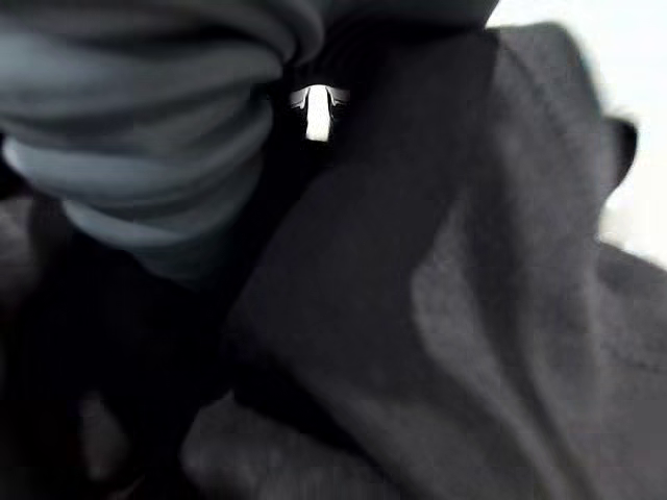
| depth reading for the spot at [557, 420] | 71 mm. |
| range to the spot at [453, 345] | 69 mm. |
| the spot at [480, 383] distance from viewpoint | 69 mm. |
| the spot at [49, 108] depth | 52 mm. |
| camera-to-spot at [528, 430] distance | 69 mm. |
